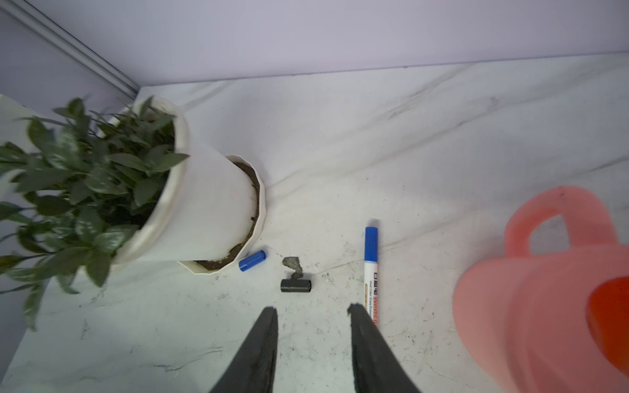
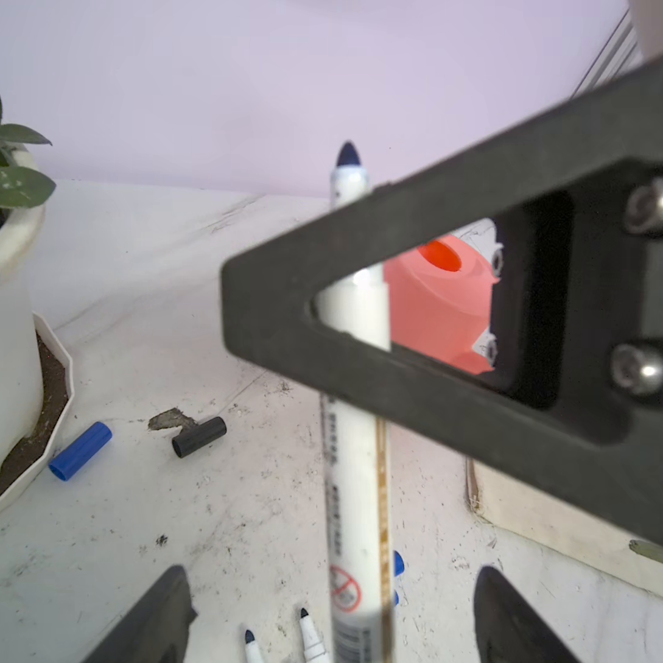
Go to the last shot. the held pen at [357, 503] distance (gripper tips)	1.3 inches
